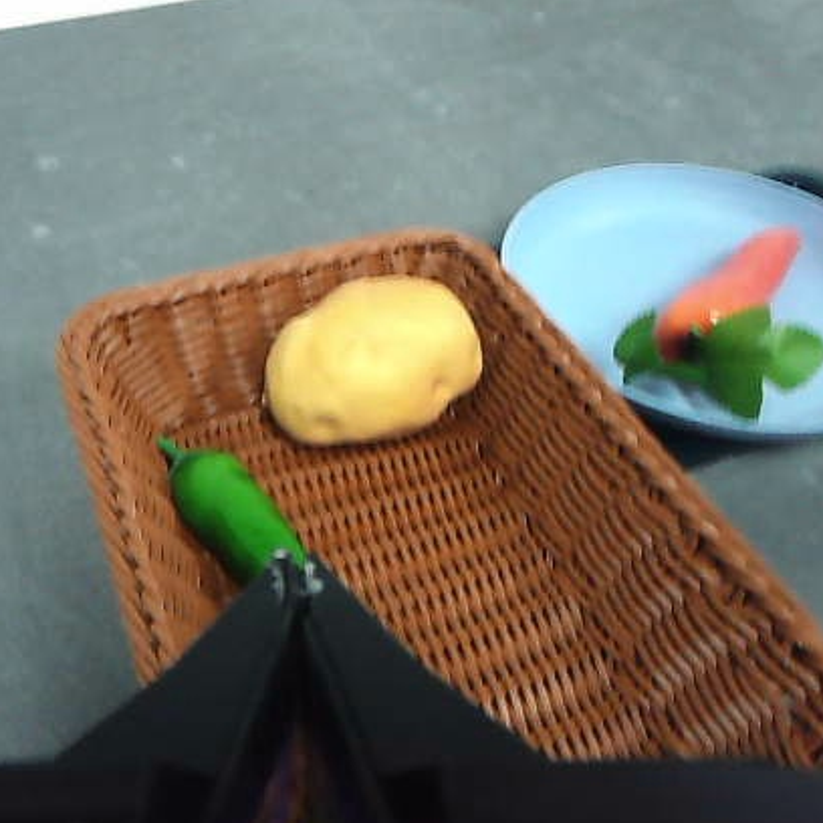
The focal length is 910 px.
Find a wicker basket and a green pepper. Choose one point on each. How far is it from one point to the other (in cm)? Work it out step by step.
Wicker basket: pixel (606, 583), depth ≈ 33.2 cm
Green pepper: pixel (228, 505), depth ≈ 33.3 cm
Offset across the image ≈ 13.9 cm
Depth offset = 33.3 − 33.2 = 0.1 cm
Total distance = √(offset across the image² + depth offset²) = √(13.9² + 0.1²) = 13.9 cm
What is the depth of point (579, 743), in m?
0.31
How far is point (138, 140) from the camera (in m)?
0.59
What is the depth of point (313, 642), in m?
0.10
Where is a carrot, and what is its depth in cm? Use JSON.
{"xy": [725, 293], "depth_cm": 44.9}
